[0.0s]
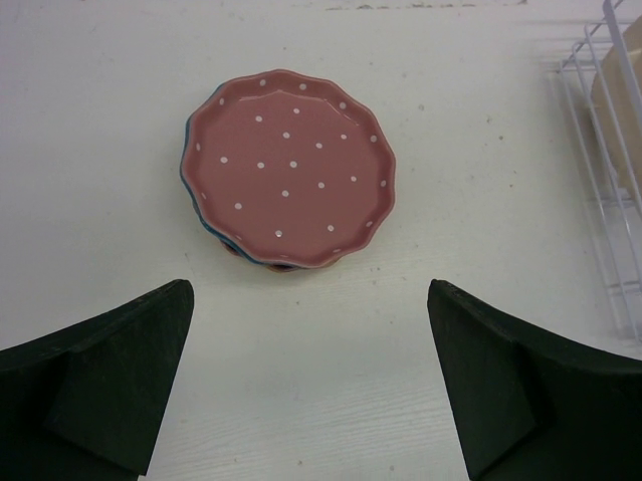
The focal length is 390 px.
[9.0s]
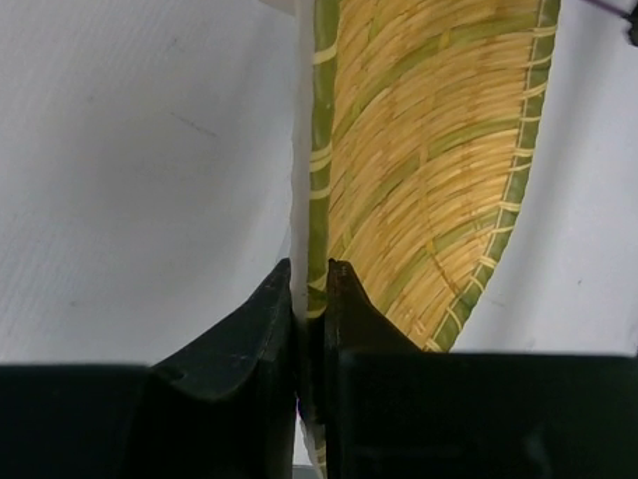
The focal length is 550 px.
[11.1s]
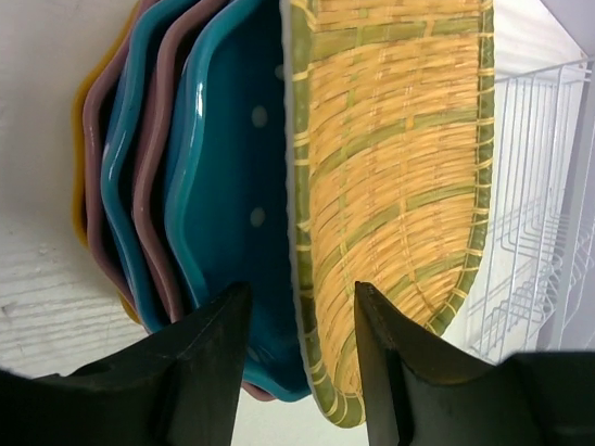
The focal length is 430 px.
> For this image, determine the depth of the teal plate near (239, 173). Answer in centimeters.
13.0
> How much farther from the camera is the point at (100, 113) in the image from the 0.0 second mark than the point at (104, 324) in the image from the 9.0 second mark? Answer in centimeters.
12.0
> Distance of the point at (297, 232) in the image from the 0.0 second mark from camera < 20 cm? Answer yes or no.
No
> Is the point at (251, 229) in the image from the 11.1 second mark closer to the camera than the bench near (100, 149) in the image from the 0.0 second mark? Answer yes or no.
Yes
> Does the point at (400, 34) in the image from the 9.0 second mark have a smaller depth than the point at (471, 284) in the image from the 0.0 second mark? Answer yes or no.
Yes
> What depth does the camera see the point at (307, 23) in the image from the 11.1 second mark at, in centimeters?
11.3
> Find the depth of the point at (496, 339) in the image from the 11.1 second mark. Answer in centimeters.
64.1
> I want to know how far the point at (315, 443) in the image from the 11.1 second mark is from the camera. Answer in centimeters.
34.6
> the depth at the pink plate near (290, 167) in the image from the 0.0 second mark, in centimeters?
36.4
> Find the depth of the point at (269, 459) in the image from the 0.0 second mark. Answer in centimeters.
36.8
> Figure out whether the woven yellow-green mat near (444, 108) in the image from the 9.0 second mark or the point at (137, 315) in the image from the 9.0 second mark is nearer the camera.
woven yellow-green mat near (444, 108) in the image from the 9.0 second mark
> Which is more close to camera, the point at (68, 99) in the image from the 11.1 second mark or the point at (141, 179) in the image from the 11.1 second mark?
point at (141, 179) in the image from the 11.1 second mark
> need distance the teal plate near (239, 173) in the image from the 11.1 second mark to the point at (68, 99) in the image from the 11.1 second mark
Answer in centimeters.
10.1
